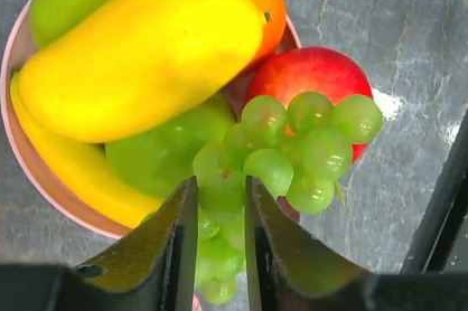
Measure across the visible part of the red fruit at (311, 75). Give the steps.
Physical size ≈ 6.2 cm
Edges: (253, 78), (364, 73)
Apparent size = √((364 - 253)² + (78 - 73)²) = 111 px
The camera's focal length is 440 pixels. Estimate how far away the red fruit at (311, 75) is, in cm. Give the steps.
Depth = focal length × physical size / apparent size = 440 × 6.2 / 111 = 24.6 cm
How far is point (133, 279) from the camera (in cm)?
6.9
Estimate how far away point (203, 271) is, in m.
0.165
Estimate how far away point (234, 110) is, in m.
0.279
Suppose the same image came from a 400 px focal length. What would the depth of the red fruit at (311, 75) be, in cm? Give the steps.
Depth = focal length × physical size / apparent size = 400 × 6.2 / 111 = 22.3 cm
